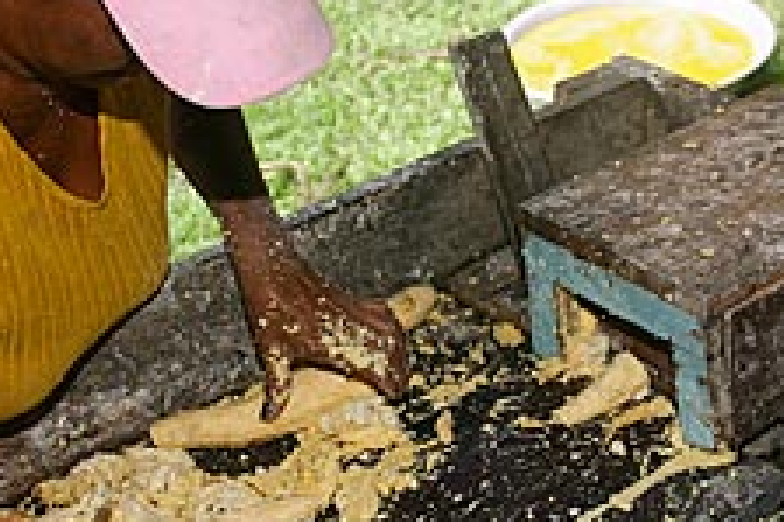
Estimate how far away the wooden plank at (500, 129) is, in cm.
266.4
